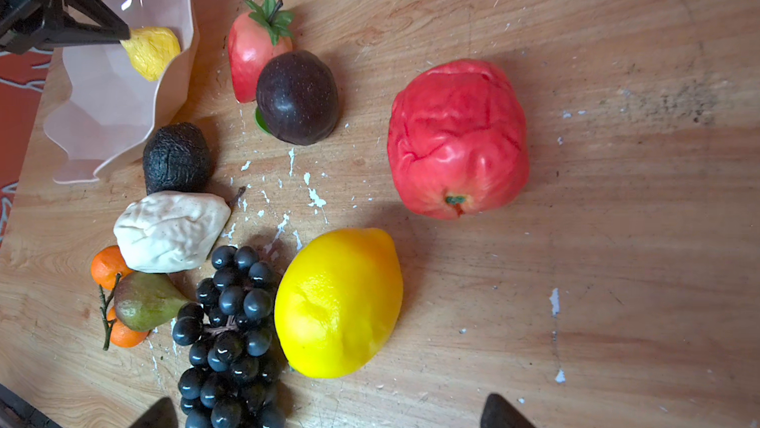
Which side of the red wrinkled fruit @ (458, 139) is the big lemon on in the image, left or right? Return JSON.

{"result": "left"}

is the big lemon too wide for a gripper opening of 140 mm? Return JSON.

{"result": false}

To place the big lemon at the red wrinkled fruit @ (458, 139), would a person move it down or up in the picture? Return JSON.

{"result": "up"}

